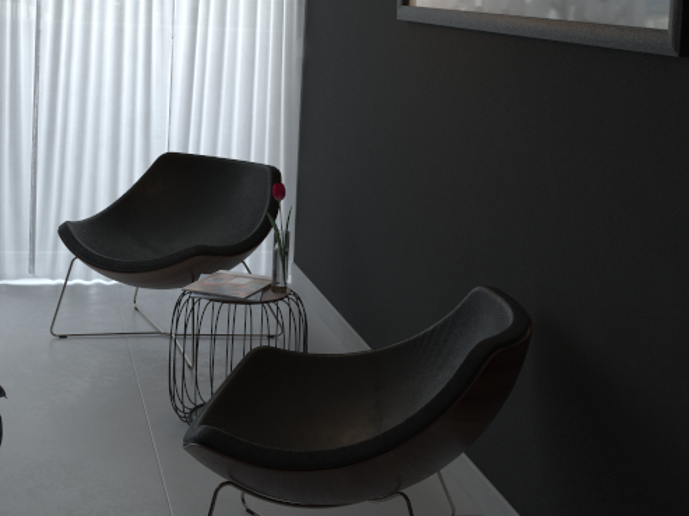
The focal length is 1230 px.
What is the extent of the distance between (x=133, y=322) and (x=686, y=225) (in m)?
3.20

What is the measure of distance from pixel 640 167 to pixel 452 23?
1.20 metres

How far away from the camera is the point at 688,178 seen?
8.00ft

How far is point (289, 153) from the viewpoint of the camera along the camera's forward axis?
19.4ft

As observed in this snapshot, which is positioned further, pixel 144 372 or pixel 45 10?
pixel 45 10

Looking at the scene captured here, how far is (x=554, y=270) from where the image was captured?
3.07 metres

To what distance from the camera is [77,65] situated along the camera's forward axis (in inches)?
221

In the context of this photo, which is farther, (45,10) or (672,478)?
(45,10)

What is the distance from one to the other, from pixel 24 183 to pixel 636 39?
12.3 feet

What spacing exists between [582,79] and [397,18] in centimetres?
144

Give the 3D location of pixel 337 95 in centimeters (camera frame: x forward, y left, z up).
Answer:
(518, 3, 68)

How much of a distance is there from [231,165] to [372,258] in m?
0.90

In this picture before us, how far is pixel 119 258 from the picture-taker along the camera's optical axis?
497cm

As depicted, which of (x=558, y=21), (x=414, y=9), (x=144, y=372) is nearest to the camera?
(x=558, y=21)

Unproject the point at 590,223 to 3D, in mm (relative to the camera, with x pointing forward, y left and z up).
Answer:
(2865, -568, 82)

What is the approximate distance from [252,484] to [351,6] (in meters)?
2.64

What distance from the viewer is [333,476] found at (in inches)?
106

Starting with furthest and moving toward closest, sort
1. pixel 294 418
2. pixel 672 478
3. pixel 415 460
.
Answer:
pixel 294 418 → pixel 415 460 → pixel 672 478

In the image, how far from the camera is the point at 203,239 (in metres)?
5.14

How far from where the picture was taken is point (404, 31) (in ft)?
13.9

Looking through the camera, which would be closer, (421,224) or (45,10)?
(421,224)

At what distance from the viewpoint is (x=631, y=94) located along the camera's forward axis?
2.66m

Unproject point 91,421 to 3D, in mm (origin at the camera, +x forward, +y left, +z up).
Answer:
(4078, 816, -521)
